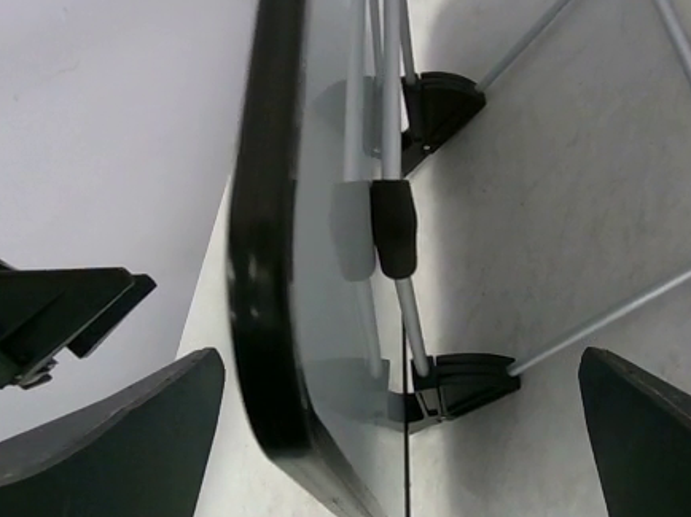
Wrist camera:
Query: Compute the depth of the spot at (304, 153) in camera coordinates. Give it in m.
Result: 0.069
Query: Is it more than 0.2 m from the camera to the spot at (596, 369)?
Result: Nope.
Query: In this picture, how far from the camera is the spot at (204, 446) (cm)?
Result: 13.9
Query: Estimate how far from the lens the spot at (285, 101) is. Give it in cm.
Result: 6.7
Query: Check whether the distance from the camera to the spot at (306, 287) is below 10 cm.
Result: Yep.
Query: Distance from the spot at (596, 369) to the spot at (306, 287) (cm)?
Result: 9.7
